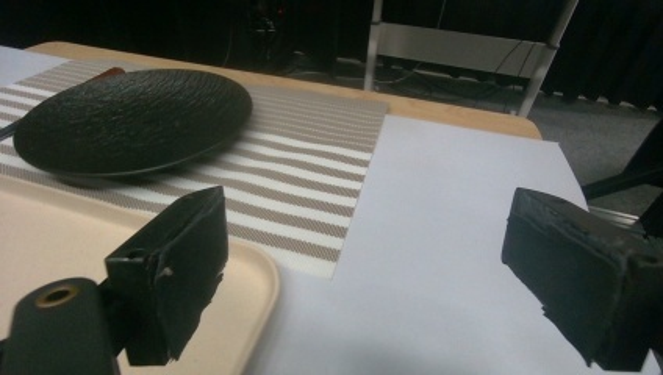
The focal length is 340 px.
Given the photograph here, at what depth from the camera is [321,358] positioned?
0.599 ft

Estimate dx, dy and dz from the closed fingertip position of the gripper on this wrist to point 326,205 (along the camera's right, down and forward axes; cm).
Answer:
(-1.3, 0.8, 16.1)

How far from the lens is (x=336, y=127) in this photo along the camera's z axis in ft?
1.209

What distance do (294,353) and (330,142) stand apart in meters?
0.211

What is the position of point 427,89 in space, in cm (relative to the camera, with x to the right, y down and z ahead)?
(54.6, -55.0, 191.6)

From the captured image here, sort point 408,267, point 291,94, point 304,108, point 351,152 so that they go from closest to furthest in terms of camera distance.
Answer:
point 408,267
point 351,152
point 304,108
point 291,94

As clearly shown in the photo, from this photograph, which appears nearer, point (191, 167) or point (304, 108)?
point (191, 167)

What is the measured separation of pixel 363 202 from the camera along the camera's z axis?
279 mm

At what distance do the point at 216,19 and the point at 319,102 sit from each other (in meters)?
1.275

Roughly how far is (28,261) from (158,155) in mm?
117

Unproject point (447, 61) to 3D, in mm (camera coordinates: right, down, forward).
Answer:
(543, -583, 1572)

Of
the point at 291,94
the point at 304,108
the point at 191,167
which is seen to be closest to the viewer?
the point at 191,167

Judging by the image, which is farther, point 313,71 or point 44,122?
point 313,71

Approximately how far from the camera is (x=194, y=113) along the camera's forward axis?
1.174ft

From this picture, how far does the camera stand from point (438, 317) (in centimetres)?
20.3

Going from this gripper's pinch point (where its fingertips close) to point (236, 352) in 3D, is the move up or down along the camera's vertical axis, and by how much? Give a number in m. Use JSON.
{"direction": "down", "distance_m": 0.082}

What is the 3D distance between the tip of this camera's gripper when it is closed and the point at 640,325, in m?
0.072

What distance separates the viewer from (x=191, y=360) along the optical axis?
17.7 cm

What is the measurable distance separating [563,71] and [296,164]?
2073 mm

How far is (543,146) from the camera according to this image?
1.171ft

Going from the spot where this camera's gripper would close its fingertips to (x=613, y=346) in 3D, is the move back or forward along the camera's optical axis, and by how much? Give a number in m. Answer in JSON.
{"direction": "back", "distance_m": 0.049}

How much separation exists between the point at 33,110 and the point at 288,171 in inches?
10.09

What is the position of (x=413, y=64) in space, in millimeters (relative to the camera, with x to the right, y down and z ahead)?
(495, -734, 2034)

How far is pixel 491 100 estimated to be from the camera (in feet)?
6.019

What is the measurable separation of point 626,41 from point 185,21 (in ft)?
6.783

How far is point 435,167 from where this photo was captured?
0.319 meters
